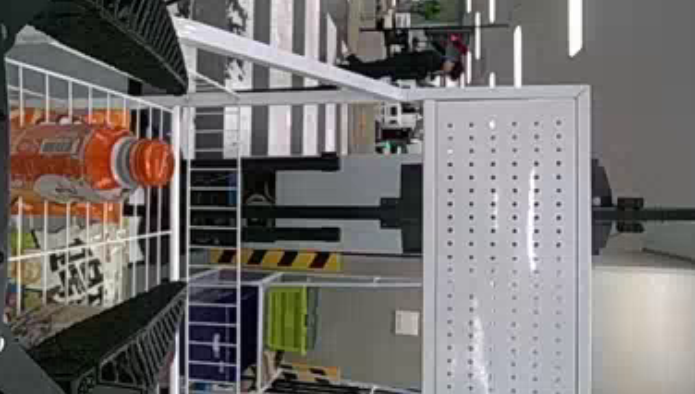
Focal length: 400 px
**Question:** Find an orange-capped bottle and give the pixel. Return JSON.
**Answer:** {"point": [71, 161]}

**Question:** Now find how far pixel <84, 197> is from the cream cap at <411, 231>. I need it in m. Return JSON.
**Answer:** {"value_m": null}

